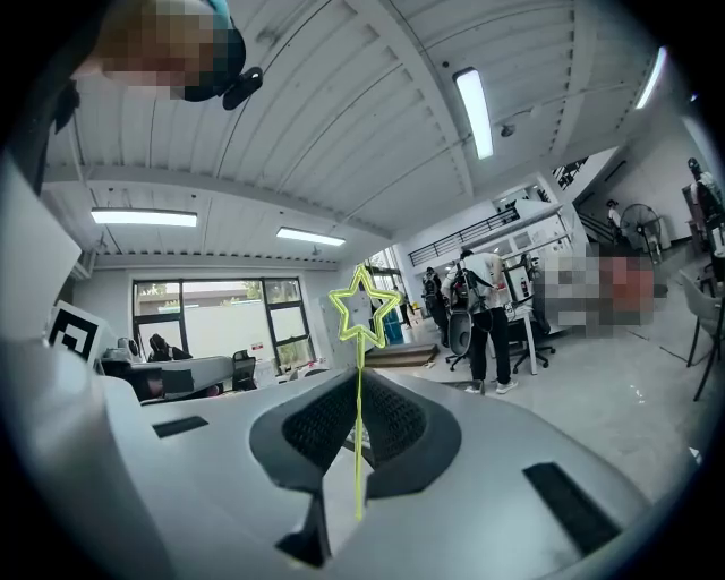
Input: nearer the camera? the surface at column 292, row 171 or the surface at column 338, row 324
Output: the surface at column 292, row 171
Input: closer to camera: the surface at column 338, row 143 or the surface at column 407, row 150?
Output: the surface at column 338, row 143
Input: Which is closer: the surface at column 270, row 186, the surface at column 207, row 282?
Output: the surface at column 270, row 186
